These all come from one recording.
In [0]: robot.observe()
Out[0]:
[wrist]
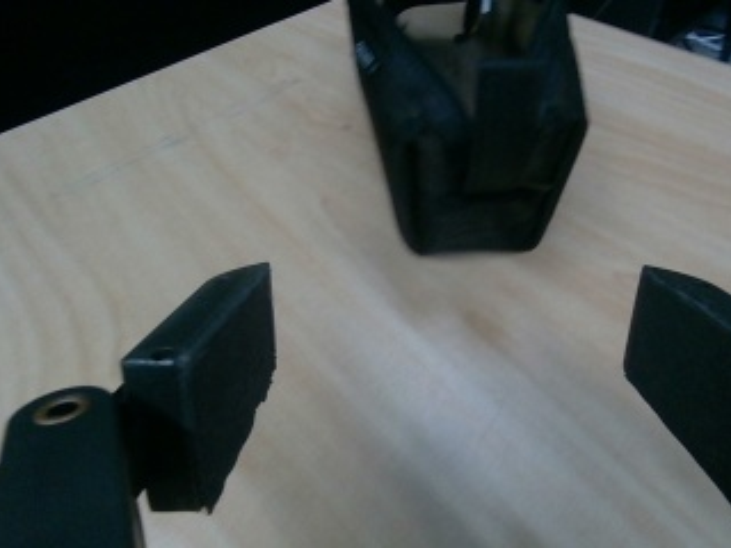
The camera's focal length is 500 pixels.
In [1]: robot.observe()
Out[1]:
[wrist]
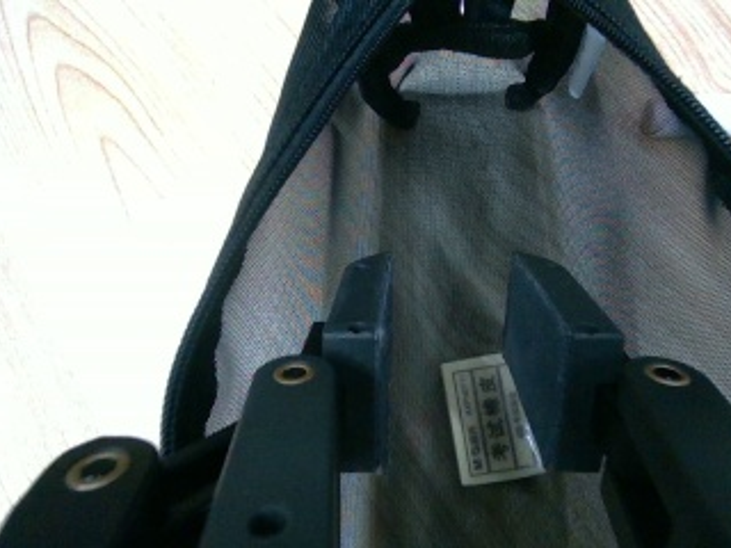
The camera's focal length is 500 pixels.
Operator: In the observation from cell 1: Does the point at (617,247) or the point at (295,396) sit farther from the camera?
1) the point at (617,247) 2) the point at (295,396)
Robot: 1
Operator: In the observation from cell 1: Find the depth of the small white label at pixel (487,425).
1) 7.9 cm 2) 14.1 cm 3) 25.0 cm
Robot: 2
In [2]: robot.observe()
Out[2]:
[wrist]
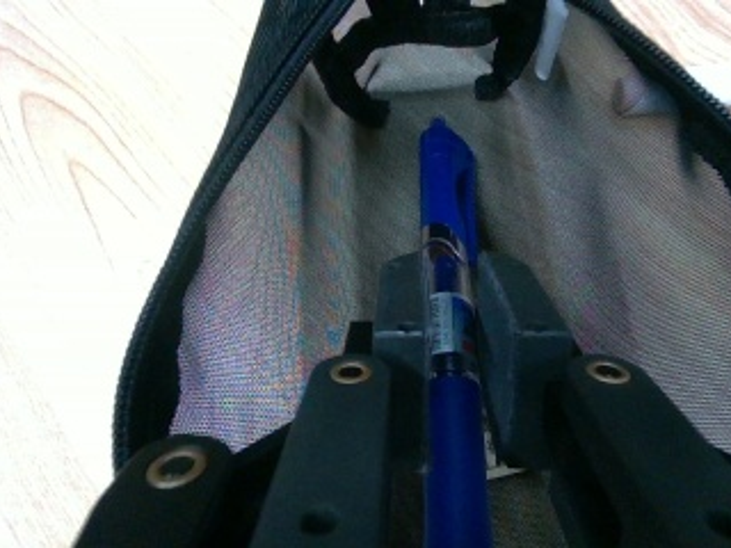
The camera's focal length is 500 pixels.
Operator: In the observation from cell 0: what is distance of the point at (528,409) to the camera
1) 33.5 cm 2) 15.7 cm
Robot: 2
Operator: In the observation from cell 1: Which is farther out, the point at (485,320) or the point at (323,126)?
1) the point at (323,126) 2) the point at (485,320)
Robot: 2
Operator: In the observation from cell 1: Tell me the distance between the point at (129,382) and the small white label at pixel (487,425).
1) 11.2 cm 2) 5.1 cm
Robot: 1
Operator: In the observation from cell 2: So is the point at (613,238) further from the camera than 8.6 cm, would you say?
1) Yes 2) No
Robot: 1
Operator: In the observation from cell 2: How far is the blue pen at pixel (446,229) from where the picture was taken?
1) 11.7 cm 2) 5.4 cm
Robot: 1
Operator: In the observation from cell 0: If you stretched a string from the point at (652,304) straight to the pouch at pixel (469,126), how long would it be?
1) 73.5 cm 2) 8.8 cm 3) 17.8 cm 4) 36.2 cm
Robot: 2
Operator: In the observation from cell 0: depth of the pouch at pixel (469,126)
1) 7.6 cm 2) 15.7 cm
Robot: 2
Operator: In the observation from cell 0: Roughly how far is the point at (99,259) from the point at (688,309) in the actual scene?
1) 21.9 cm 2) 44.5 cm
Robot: 1
